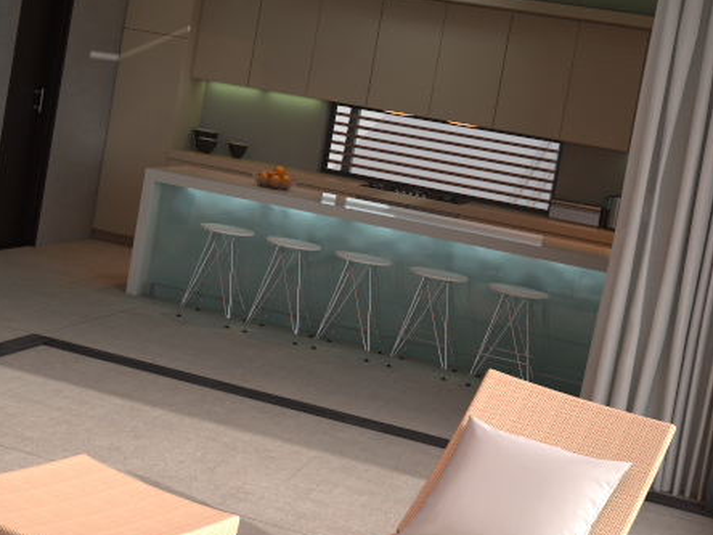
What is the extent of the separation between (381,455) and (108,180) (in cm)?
579

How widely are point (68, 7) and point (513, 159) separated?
3.88 metres

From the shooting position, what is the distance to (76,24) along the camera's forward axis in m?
11.1

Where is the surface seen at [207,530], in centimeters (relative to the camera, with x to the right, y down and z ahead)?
(-48, 84, 463)

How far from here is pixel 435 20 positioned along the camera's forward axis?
11513 mm

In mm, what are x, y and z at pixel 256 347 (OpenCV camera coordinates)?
(-629, 499, 8941)

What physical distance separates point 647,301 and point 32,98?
556 cm

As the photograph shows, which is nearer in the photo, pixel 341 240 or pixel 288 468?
pixel 288 468

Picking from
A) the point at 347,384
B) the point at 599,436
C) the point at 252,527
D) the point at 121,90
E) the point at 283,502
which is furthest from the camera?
the point at 121,90

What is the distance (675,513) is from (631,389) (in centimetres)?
66

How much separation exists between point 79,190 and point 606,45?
4.43 metres

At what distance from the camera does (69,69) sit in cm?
1118

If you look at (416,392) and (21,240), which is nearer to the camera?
(416,392)

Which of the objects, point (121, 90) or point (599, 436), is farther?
point (121, 90)

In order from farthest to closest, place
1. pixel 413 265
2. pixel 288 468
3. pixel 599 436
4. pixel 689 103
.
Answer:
pixel 413 265
pixel 689 103
pixel 288 468
pixel 599 436

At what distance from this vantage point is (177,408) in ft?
23.5

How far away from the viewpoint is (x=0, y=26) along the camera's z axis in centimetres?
1005

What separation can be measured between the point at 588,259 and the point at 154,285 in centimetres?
294

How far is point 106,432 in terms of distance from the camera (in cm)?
650

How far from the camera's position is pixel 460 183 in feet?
39.8

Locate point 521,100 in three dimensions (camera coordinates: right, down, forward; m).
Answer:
(1.29, -1.33, 11.41)

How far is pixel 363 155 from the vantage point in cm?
1233

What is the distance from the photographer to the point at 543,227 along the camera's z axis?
11210 mm
